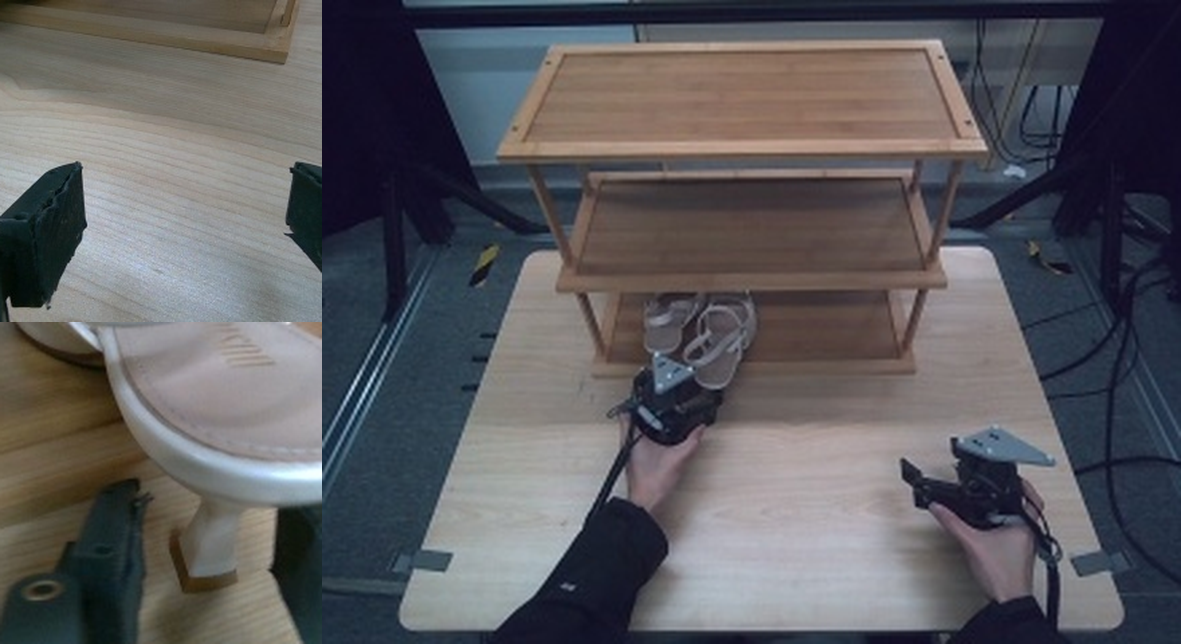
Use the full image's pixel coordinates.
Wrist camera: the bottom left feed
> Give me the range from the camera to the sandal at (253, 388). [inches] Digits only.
3.5
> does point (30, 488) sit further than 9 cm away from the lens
yes
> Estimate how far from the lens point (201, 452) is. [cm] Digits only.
7.2
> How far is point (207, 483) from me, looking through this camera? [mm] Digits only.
74
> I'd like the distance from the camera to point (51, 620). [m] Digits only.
0.063
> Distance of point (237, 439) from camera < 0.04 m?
no
